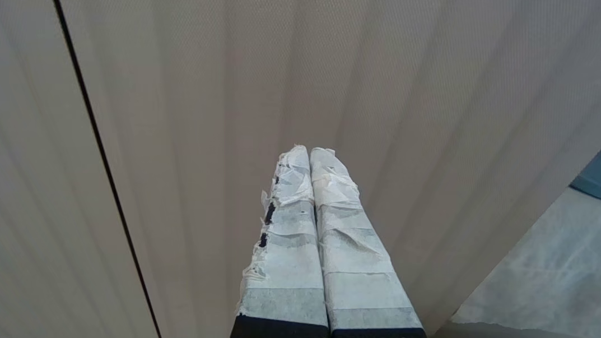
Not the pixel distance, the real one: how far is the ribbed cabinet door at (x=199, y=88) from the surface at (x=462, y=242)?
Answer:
0.301 metres
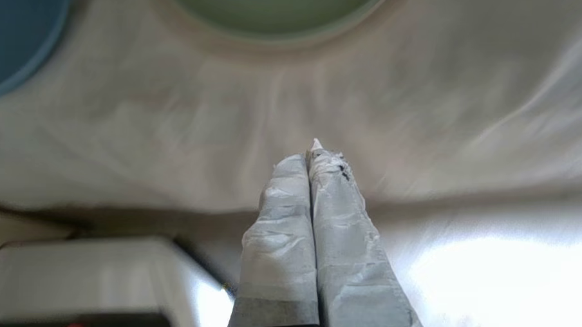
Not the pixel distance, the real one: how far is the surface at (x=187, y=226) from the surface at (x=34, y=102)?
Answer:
0.254 metres
